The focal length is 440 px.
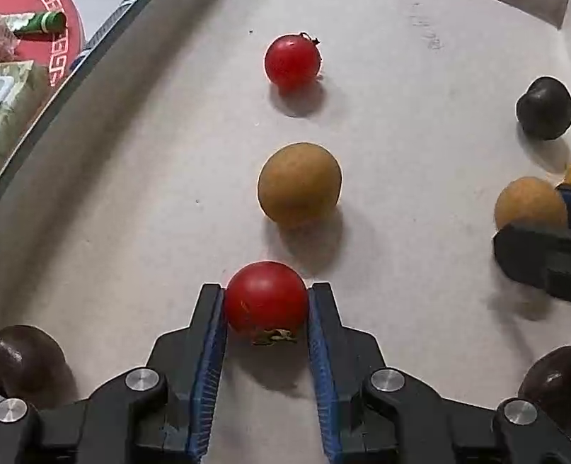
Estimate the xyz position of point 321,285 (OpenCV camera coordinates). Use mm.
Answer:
(10, 15, 119)

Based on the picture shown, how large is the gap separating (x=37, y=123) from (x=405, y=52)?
0.513 ft

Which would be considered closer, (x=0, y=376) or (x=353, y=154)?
(x=0, y=376)

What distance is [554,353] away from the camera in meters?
0.11

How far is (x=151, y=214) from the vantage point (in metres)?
0.14

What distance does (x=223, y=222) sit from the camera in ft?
0.47

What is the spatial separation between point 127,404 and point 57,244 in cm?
8.7

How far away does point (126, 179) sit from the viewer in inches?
5.92

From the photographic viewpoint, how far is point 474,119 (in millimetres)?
166

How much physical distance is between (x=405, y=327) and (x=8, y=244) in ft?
0.42

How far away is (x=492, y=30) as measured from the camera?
19.5 cm

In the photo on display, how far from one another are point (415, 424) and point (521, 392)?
0.216ft

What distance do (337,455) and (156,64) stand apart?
165 mm

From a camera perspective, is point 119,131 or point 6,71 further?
point 6,71

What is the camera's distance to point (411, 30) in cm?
19.1

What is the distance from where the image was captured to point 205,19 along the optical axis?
7.55 inches

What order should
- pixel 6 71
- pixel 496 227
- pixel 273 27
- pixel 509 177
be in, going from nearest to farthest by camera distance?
pixel 496 227 < pixel 509 177 < pixel 273 27 < pixel 6 71

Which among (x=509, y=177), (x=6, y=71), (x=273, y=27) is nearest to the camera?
(x=509, y=177)

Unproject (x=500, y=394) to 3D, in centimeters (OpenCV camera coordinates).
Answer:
(6.7, 5.2, 11.9)

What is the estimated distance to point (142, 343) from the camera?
0.412ft

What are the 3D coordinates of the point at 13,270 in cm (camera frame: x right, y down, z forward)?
(-9.0, 1.5, 12.5)

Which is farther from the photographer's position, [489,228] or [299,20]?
[299,20]

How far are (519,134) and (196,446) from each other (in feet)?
0.55
